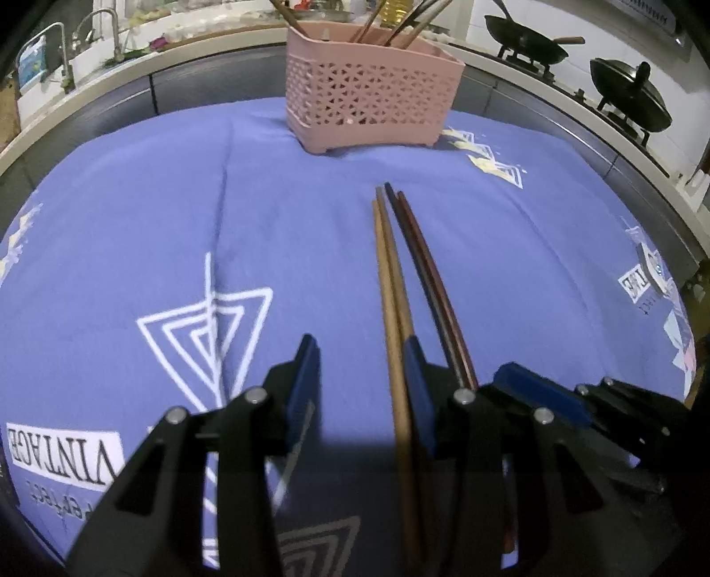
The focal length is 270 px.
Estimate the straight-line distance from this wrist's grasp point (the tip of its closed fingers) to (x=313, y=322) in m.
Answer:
0.03

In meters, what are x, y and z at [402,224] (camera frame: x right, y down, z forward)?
(0.029, -0.038, 0.179)

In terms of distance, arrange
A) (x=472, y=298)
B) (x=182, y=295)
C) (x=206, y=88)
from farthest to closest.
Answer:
1. (x=206, y=88)
2. (x=472, y=298)
3. (x=182, y=295)

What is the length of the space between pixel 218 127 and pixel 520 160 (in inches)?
15.35

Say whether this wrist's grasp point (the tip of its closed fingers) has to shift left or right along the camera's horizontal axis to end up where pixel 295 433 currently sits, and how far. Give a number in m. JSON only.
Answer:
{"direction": "left", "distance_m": 0.019}

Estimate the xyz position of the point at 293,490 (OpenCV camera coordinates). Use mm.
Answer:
(-28, 90, 90)

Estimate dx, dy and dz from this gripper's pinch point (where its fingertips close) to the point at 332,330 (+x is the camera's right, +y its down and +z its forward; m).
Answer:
(-0.013, -0.010, 0.005)

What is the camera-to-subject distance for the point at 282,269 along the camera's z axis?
0.494 feet

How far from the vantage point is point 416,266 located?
163 millimetres

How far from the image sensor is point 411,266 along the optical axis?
0.17m

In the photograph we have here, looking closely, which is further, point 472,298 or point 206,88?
point 206,88

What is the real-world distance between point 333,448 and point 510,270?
0.535 ft

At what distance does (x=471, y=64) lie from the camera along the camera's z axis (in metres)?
0.53

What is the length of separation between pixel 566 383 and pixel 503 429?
11.8 cm

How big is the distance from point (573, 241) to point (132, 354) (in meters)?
0.37

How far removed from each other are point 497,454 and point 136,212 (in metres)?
0.26

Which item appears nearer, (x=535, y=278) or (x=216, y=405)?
(x=216, y=405)

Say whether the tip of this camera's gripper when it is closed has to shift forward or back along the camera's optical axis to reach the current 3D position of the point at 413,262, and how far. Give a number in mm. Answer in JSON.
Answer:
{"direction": "forward", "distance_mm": 36}

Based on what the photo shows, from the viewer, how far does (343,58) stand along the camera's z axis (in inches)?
6.21

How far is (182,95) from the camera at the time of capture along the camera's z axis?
16.52 inches

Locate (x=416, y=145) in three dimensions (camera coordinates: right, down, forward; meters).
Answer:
(0.060, -0.144, 0.262)

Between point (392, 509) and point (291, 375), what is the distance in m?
0.08

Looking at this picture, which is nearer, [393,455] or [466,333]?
[393,455]

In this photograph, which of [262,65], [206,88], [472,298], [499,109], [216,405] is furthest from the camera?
[499,109]

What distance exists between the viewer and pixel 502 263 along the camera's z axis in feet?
0.59

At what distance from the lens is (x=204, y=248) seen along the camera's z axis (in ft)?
0.49

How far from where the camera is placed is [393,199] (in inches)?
7.58
